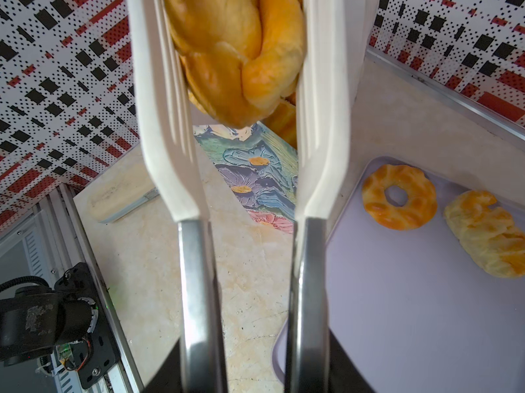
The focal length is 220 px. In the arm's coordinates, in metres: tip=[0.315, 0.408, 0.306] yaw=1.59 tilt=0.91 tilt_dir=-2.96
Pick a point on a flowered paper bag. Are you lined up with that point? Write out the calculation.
Flowered paper bag: pixel (256, 170)
Going straight down, the gripper lands at: (285, 303)
Gap right in the picture ≈ -0.011 m
Gap up in the picture ≈ 0.115 m
Picture right, in the arm's axes = (cos(yaw), sin(yaw)) = (cos(1.59), sin(1.59)) = (-0.019, 1.000)
Picture up, in the arm's axes = (-sin(yaw), cos(yaw)) = (-1.000, -0.019)
Move = gap right × picture right + gap up × picture up = -0.011 × (-0.019, 1.000) + 0.115 × (-1.000, -0.019) = (-0.115, -0.013) m
Target = tip + move = (0.315, 0.408) + (-0.115, -0.013) = (0.200, 0.395) m
Length of the move = √((-0.115)² + (-0.013)²) = 0.116 m
Lined up (within 0.02 m)? 0.116 ≥ 0.02, so no
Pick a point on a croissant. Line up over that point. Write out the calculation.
Croissant: pixel (492, 245)
Going straight down, the gripper lands at: (285, 303)
Gap right in the picture ≈ 0.274 m
Gap up in the picture ≈ 0.065 m
Picture right, in the arm's axes = (cos(yaw), sin(yaw)) = (cos(1.59), sin(1.59)) = (-0.019, 1.000)
Picture up, in the arm's axes = (-sin(yaw), cos(yaw)) = (-1.000, -0.019)
Move = gap right × picture right + gap up × picture up = 0.274 × (-0.019, 1.000) + 0.065 × (-1.000, -0.019) = (-0.070, 0.273) m
Target = tip + move = (0.315, 0.408) + (-0.070, 0.273) = (0.245, 0.681) m
Length of the move = √((-0.070)² + 0.273²) = 0.282 m
Lined up already (within 0.02 m)? 0.282 ≥ 0.02, so no
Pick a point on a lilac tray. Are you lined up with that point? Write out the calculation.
Lilac tray: pixel (409, 324)
Going straight down, the gripper lands at: (285, 303)
Gap right in the picture ≈ 0.171 m
Gap up in the picture ≈ -0.025 m
Picture right, in the arm's axes = (cos(yaw), sin(yaw)) = (cos(1.59), sin(1.59)) = (-0.019, 1.000)
Picture up, in the arm's axes = (-sin(yaw), cos(yaw)) = (-1.000, -0.019)
Move = gap right × picture right + gap up × picture up = 0.171 × (-0.019, 1.000) + (-0.025) × (-1.000, -0.019) = (0.022, 0.171) m
Target = tip + move = (0.315, 0.408) + (0.022, 0.171) = (0.337, 0.579) m
Length of the move = √(0.022² + 0.171²) = 0.172 m
Lined up (within 0.02 m)? 0.172 ≥ 0.02, so no
